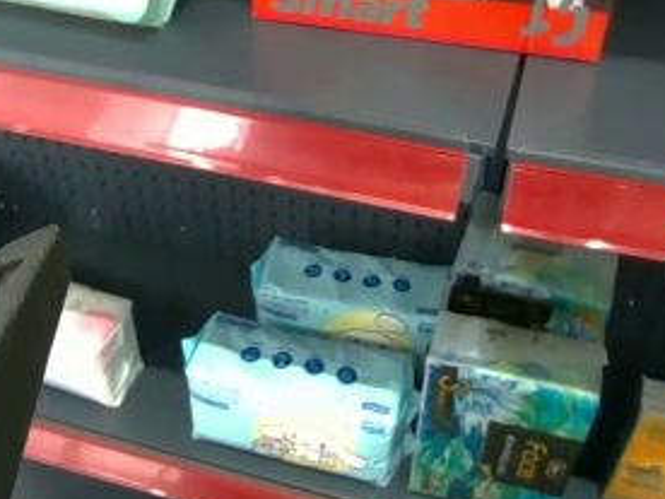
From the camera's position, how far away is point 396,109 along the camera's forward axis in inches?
18.31

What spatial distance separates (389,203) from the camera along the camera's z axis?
0.46 m

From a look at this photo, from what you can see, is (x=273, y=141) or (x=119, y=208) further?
(x=119, y=208)

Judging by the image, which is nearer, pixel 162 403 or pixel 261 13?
pixel 261 13

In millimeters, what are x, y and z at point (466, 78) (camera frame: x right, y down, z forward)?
(83, -107, 504)

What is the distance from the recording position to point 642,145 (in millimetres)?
446

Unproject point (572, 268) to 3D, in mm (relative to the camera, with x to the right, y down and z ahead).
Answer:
(203, 17, 678)

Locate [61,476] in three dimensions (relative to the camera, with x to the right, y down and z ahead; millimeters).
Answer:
(-388, 324, 1099)

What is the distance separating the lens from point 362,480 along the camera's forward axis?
73.1 cm

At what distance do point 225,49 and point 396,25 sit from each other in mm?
116

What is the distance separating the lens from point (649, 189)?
42.8 centimetres

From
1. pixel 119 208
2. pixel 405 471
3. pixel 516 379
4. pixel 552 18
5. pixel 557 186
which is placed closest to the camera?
pixel 557 186

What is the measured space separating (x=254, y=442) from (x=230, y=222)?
0.831 ft

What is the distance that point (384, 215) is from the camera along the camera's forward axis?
79.4 cm

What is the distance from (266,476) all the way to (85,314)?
0.23 metres

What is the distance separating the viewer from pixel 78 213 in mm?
914

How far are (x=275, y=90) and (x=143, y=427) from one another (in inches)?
16.37

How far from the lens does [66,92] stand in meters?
0.48

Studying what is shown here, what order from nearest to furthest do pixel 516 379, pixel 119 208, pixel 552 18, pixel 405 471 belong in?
1. pixel 552 18
2. pixel 516 379
3. pixel 405 471
4. pixel 119 208

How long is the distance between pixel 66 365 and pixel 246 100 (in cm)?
39.3

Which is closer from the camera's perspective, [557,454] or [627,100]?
[627,100]

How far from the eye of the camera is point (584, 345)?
623 mm

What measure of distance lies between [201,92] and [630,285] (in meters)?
0.47
